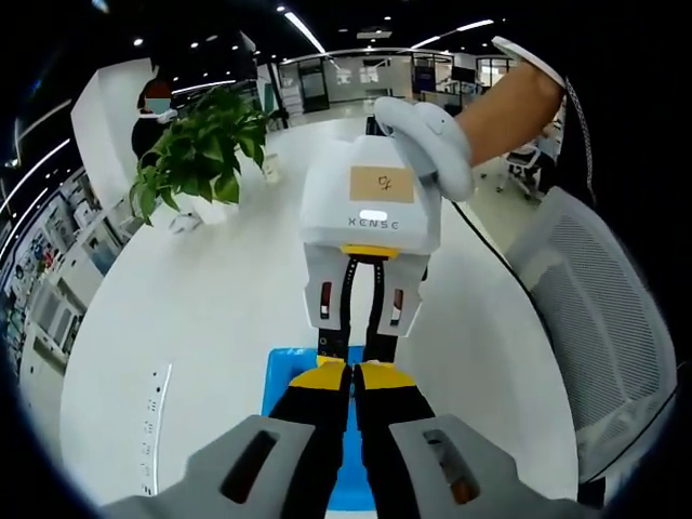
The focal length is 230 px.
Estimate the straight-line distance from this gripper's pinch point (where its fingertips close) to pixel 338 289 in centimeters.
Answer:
6.0

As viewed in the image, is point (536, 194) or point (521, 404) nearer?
point (521, 404)

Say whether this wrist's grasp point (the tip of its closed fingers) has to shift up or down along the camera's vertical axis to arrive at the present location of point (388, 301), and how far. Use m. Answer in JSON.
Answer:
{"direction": "up", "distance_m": 0.031}

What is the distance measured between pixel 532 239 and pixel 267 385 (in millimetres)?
431

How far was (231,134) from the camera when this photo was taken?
39.4 cm

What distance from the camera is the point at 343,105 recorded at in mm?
4899

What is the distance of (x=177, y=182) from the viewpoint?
1.171 ft

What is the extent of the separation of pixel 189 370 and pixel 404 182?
367 mm

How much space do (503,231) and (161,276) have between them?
1.957 metres

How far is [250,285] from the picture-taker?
0.363 metres

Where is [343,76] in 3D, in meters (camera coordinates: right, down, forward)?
(-0.174, -4.550, 4.270)

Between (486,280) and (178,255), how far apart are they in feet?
2.182

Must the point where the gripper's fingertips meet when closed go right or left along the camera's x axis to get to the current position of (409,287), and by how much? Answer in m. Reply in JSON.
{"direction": "right", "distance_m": 0.037}

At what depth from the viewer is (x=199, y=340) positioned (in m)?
0.291

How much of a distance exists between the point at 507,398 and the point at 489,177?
8.470 feet

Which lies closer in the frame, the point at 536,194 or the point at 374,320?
the point at 374,320

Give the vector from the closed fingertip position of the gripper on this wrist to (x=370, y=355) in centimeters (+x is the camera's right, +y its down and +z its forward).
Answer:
(1.1, 1.1, 4.3)

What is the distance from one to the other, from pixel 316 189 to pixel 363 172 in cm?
2.1

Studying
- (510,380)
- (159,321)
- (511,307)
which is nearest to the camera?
(510,380)

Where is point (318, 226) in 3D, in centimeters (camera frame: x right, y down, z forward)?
(-1.3, -1.4, 9.0)

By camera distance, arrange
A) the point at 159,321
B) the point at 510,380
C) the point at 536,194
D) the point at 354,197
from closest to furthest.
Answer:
1. the point at 354,197
2. the point at 510,380
3. the point at 159,321
4. the point at 536,194

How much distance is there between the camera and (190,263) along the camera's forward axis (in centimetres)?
43.2

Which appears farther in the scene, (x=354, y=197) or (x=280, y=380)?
(x=280, y=380)

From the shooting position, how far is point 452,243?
38.0cm

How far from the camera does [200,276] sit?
0.396m

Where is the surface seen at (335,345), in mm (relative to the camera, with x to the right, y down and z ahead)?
(-11, 62, 160)

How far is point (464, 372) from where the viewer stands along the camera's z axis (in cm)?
22.4
